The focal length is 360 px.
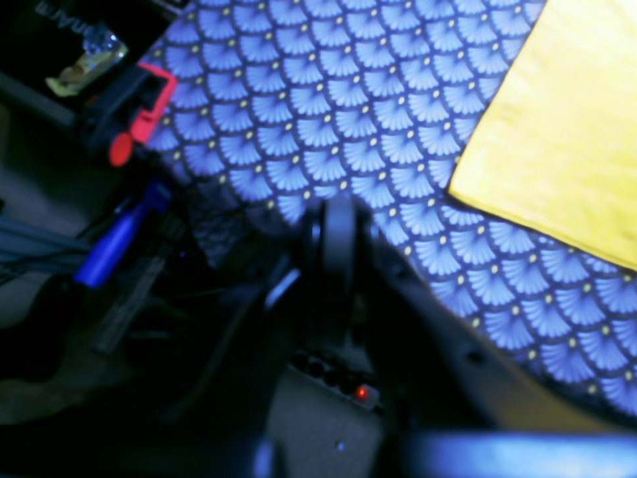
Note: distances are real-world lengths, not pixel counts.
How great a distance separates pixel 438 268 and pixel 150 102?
0.763ft

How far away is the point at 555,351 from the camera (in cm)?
22.5

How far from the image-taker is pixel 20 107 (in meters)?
0.747

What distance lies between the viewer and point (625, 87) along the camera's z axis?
0.268m

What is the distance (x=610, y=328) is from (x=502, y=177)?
12.2cm

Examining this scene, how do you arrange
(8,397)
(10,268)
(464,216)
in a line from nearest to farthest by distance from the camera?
(464,216), (10,268), (8,397)

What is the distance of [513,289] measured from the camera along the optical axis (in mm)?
237

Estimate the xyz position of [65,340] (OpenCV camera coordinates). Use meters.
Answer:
(-0.664, 0.268, 0.956)

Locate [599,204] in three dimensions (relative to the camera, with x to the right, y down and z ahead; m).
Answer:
(0.199, -0.024, 0.248)

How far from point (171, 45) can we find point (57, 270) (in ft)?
1.727

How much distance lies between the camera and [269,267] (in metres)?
0.091

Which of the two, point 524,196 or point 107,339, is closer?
point 524,196

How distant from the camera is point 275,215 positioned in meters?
0.249

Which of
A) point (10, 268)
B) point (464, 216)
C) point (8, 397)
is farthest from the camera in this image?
point (8, 397)

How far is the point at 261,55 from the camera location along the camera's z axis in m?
0.280

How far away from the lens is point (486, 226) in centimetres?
24.8

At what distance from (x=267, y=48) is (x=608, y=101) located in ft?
0.866

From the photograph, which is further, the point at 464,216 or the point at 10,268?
the point at 10,268

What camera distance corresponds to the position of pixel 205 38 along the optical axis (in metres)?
0.283

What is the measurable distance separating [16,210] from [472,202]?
3.921 feet

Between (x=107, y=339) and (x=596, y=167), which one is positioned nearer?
(x=596, y=167)

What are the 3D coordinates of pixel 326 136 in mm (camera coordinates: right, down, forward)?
(6, -75, 264)

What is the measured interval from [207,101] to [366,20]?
0.141m
